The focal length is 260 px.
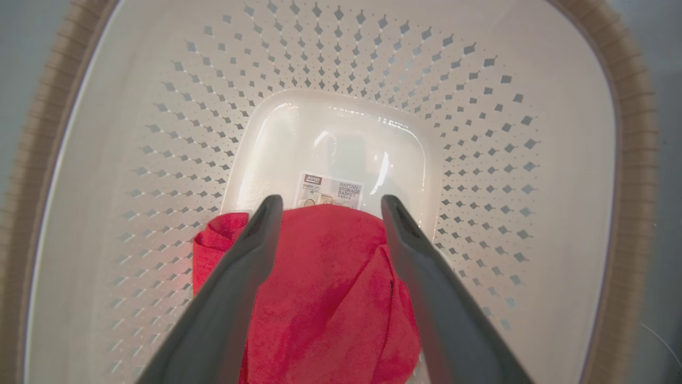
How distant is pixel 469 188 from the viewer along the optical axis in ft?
0.630

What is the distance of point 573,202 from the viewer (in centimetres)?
11.5

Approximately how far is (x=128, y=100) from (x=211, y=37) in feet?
0.190

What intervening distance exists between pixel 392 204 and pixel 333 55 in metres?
0.136

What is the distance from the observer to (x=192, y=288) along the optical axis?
20.2 cm

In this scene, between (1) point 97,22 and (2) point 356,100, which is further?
(2) point 356,100

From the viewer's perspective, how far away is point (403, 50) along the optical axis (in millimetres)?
162

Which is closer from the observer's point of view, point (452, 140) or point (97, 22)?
point (97, 22)

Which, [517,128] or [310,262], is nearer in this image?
[517,128]

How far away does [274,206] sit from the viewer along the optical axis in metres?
0.099

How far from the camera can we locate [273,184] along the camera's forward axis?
0.818 feet

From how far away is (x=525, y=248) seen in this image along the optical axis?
0.138 meters

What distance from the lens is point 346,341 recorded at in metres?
0.179

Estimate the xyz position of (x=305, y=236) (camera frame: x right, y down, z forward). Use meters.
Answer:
(-0.027, 0.041, 0.205)

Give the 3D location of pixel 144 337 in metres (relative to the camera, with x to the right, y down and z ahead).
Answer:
(-0.124, 0.099, 0.161)

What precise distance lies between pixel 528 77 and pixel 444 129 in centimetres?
7.9

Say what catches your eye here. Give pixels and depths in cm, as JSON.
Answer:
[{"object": "paper label", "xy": [330, 192], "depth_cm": 24.9}]

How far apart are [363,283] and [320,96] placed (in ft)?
0.531
